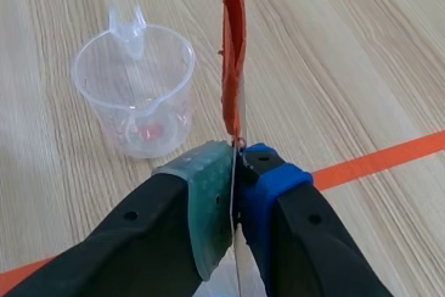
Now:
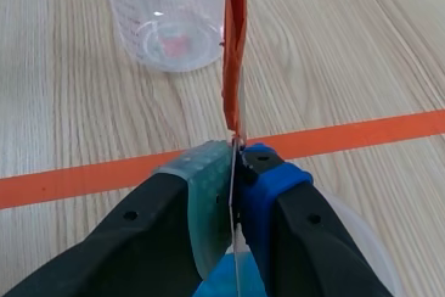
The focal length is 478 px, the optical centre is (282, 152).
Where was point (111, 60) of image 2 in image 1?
[102, 150]
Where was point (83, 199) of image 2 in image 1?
hidden
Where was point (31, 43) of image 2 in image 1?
[39, 144]
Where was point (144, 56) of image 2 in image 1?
[127, 145]
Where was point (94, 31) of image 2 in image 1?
[85, 126]
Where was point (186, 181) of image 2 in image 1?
on the gripper
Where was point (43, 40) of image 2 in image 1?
[47, 141]
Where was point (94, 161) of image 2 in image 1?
hidden
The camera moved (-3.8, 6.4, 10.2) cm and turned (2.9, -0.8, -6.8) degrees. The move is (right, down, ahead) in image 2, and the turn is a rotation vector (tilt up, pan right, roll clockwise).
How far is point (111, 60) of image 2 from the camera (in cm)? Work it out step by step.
Match in image 1: (102, 150)
Lens distortion: small
Without the rotation = (102, 150) rotated by (-2.9, 0.8, 6.8) degrees = (110, 153)
Disparity in y = 153 - 60 = 93 px
Pixels from centre = 153 - 152 = 1 px
Depth = (focal length * move down - pixels from centre * move ahead) / disparity = (478 * 6.4 - 1 * 10.2) / 93 = (3059.2 - 10.2) / 93 = 3049 / 93 = 32.8 cm
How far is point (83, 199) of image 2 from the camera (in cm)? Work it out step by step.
Match in image 1: hidden, so can't triangulate
Depth by eye ~ 26.3 cm
